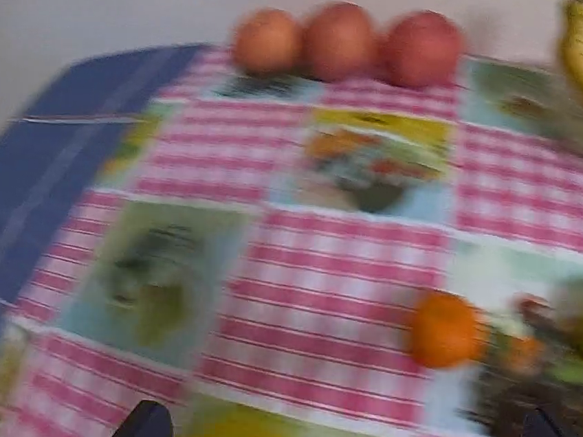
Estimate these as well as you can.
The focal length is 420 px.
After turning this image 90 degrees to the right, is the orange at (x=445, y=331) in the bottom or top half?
Bottom.
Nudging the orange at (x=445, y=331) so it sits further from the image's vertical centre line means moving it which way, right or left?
Right.
